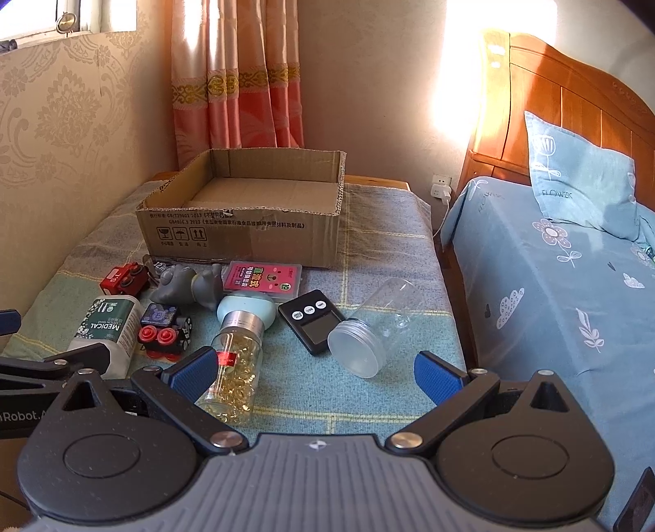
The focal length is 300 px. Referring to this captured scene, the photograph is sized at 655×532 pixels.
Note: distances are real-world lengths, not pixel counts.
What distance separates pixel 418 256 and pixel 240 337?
26.6 centimetres

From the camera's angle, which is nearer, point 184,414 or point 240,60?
point 184,414

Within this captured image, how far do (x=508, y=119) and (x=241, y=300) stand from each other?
1.112 m

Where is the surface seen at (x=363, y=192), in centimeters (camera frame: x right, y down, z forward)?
(8.6, -16.1, 53.8)

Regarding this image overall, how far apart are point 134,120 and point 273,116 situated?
449 millimetres

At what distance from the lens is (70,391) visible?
62 mm

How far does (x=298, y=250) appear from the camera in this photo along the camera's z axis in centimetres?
34.9

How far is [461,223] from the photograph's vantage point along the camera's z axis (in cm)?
103.4

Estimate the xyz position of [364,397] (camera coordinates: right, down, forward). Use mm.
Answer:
(41, 101, 247)

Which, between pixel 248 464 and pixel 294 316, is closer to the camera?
pixel 248 464

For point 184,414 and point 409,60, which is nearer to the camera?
point 184,414

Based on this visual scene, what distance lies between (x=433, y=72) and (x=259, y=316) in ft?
3.866

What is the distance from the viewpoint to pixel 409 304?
332mm

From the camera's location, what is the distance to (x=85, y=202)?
417 mm

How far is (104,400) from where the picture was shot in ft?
0.204

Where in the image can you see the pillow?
[579,180]

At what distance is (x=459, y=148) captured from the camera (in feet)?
3.641

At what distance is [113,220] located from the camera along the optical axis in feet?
1.414
